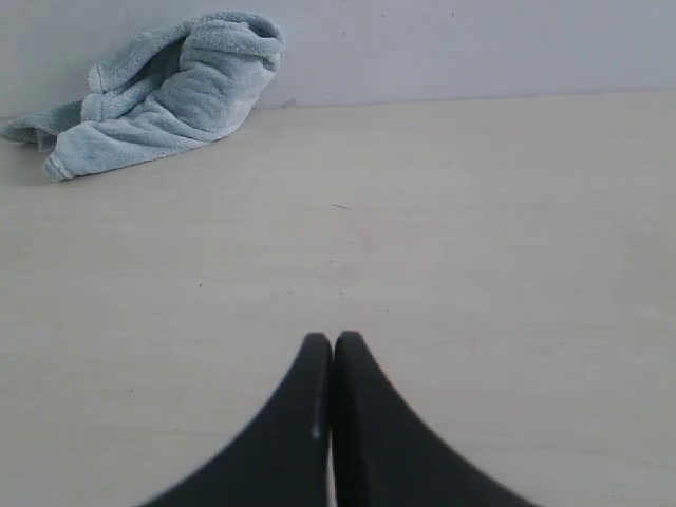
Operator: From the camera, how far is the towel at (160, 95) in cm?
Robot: 63.4 cm
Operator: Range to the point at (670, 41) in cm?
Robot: 56.9 cm
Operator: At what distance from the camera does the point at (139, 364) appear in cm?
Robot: 35.0 cm
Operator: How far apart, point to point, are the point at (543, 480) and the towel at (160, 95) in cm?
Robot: 56.8 cm
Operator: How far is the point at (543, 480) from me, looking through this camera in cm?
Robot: 25.8 cm
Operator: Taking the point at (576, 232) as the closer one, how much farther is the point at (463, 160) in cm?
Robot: 11.6 cm
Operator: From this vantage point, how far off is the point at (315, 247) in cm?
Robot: 43.1 cm
